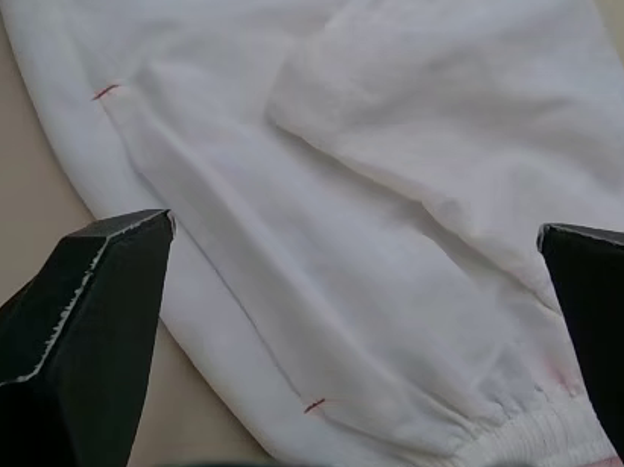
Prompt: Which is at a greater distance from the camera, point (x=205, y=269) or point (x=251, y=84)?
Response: Point (x=251, y=84).

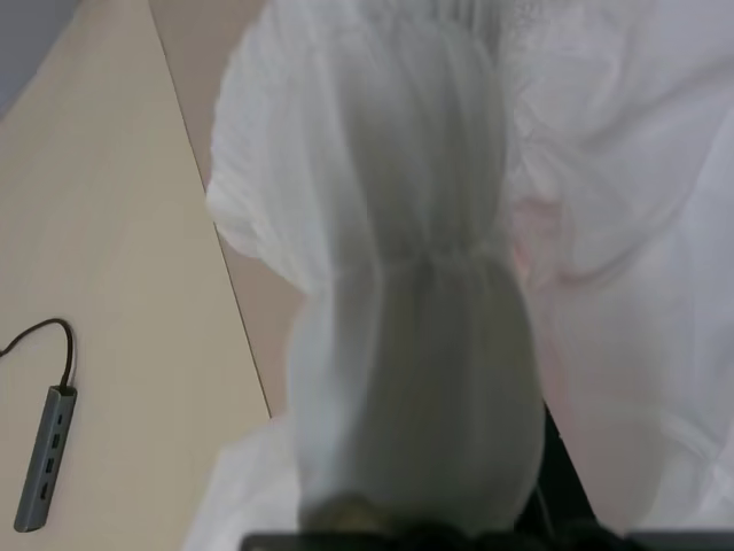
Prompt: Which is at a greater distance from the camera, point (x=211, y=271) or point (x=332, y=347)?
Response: Point (x=211, y=271).

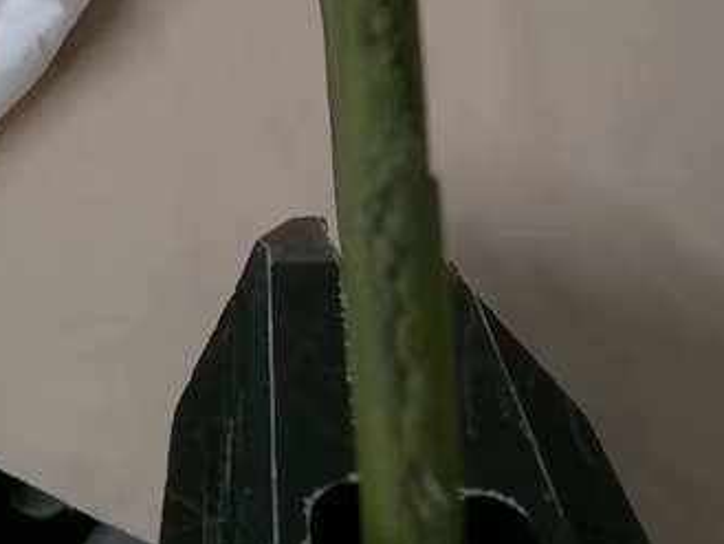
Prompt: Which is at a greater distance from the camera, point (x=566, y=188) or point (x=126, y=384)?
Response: Point (x=126, y=384).

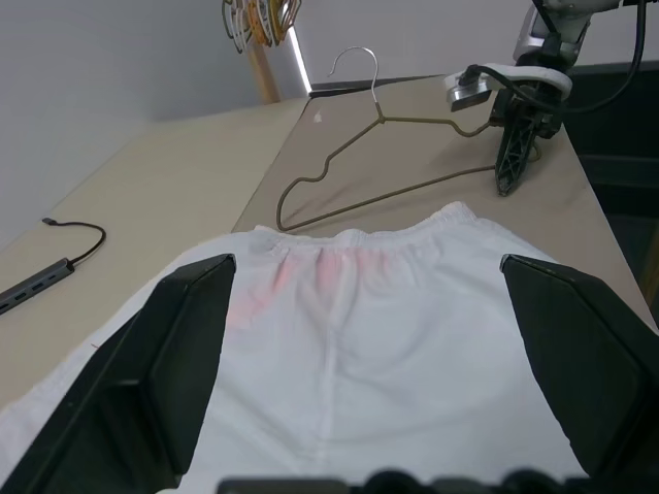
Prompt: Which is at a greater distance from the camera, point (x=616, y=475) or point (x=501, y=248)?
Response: Point (x=501, y=248).

